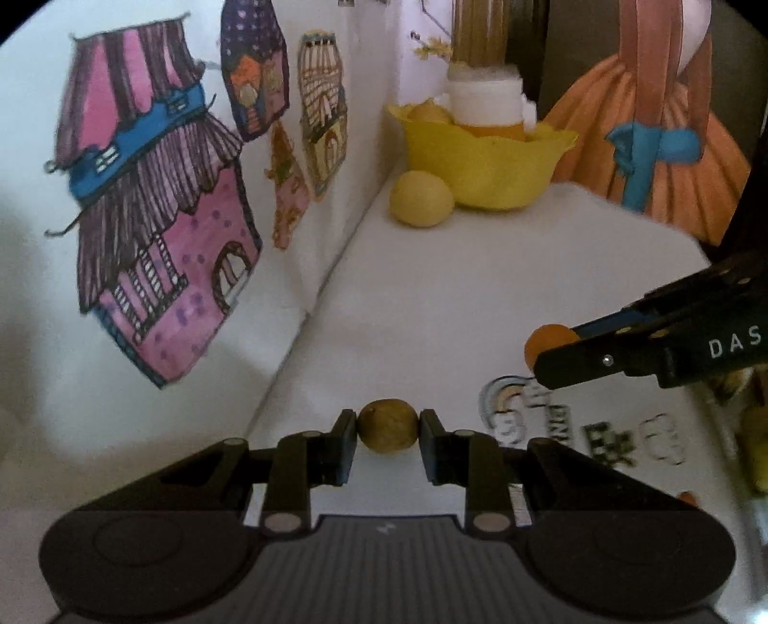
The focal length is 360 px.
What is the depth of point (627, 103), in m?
0.485
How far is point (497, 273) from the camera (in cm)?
28.9
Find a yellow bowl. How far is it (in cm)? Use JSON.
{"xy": [489, 172], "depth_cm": 31.6}
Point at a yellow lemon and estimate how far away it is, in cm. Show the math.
Position in the image: (420, 198)
Edges: (392, 188), (451, 212)
Size in pixels = √((451 - 392)² + (212 - 188)²) = 64 px
Actual size ≈ 6.0 cm
Distance from the camera = focal length · actual size / size in pixels = 360 · 6.0 / 64 = 33.8 cm
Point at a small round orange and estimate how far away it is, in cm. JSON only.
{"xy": [550, 336], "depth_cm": 16.4}
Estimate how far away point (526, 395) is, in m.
0.203
